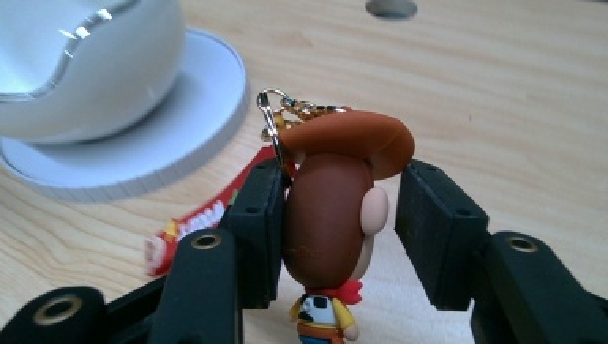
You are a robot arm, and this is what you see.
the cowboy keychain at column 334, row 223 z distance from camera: 8.3 cm
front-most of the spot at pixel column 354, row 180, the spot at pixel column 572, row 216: The spot at pixel column 354, row 180
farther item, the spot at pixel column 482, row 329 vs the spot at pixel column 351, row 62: The spot at pixel column 351, row 62
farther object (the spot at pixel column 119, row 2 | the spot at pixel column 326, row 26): The spot at pixel column 326, row 26
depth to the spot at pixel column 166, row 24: 18.6 cm
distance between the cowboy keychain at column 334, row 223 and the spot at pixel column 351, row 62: 22.2 cm
